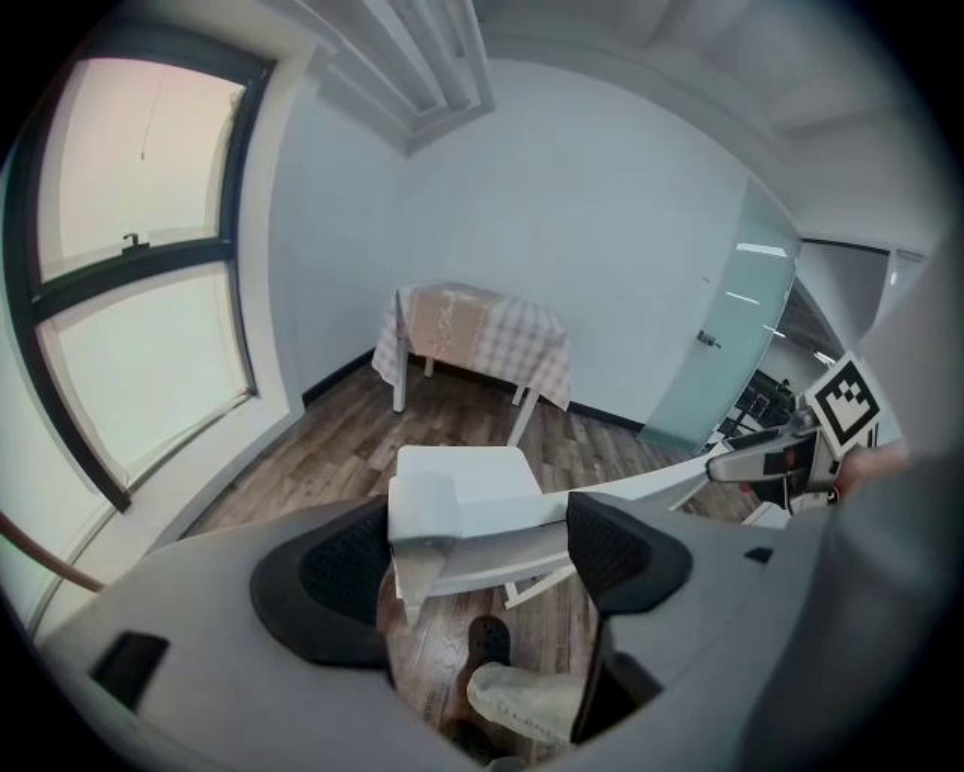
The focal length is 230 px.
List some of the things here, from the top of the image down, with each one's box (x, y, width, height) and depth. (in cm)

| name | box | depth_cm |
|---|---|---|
| checkered tablecloth | [374, 282, 195, 128] | 97.1 |
| beige table runner | [407, 282, 96, 86] | 98.1 |

